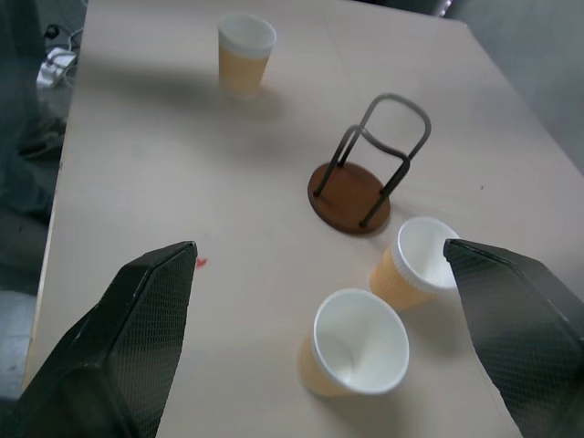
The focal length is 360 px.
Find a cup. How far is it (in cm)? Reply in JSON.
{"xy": [353, 351], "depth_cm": 33.3}
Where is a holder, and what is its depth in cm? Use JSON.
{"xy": [353, 187], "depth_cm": 44.8}
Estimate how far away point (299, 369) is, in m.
0.31
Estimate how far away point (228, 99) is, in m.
0.48
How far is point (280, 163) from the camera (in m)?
0.45
